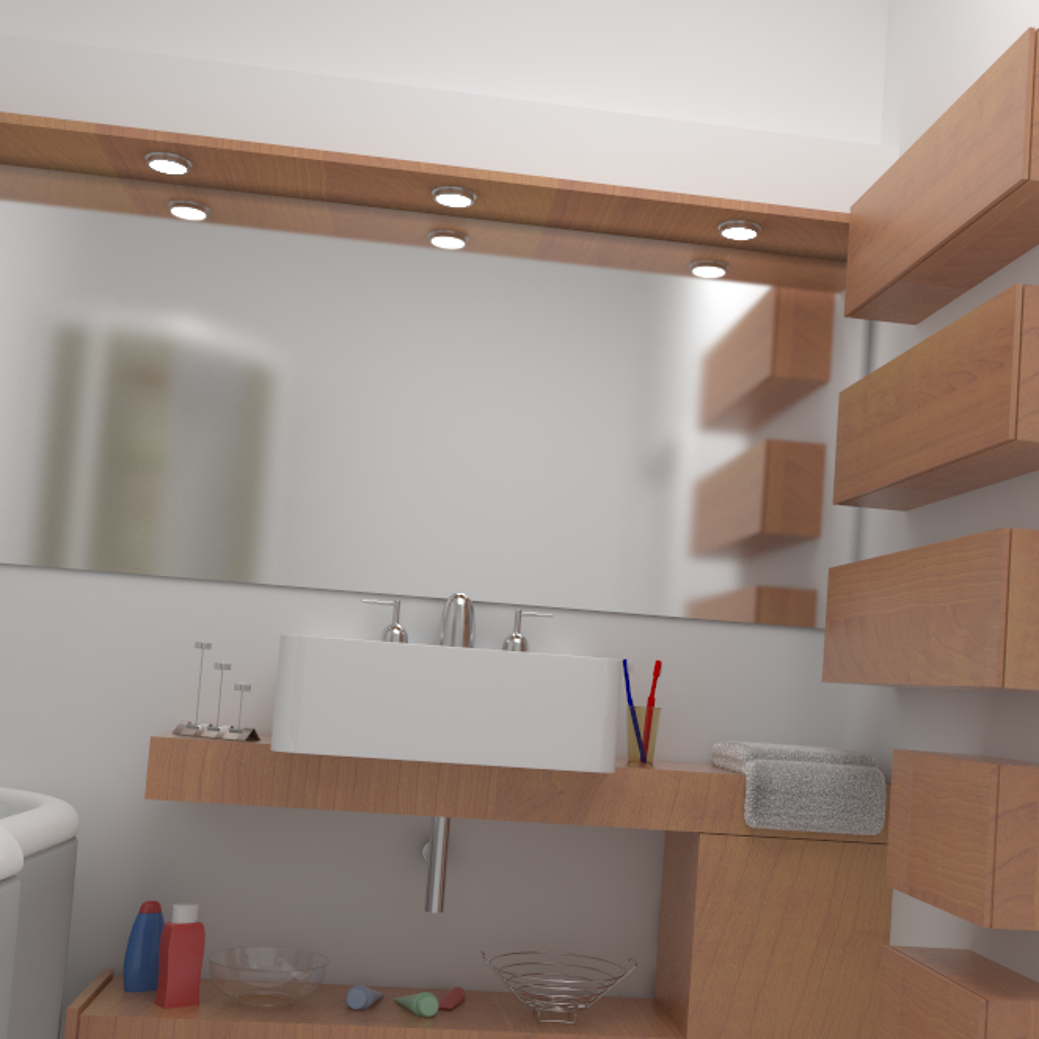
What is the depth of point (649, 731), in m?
3.02
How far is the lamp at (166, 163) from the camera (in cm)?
298.9
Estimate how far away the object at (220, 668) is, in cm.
288.0
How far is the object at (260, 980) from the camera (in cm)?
288.2
